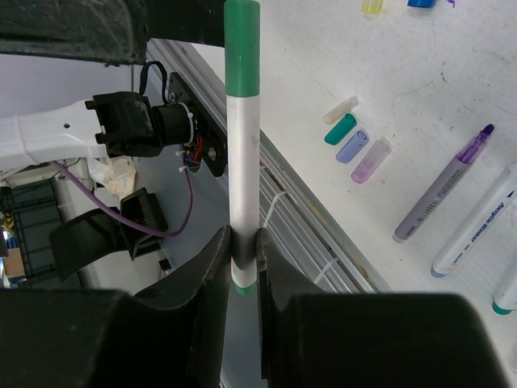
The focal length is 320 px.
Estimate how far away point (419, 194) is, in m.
0.235
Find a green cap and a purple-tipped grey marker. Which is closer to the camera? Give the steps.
Green cap: at (241, 12), depth ~ 10.1 cm
Purple-tipped grey marker: at (460, 165), depth ~ 19.8 cm
Comparison: 10.1 < 19.8
Closer to the camera: green cap
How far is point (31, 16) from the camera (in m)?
0.073
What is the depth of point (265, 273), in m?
0.090
